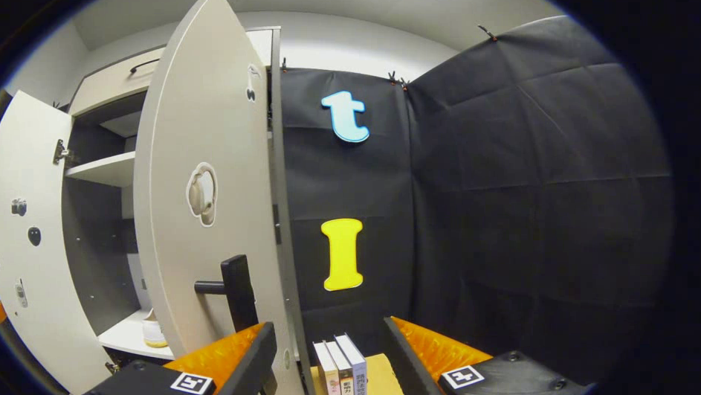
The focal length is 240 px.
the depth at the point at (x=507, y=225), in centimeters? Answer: 62.3 cm
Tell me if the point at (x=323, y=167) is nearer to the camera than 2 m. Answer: yes
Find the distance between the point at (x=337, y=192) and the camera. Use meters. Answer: 0.949 m
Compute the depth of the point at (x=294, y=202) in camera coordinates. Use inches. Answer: 34.6 in
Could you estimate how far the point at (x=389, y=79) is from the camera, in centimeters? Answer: 114.9 cm
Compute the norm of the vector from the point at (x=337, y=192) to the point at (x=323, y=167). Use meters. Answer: 0.124 m
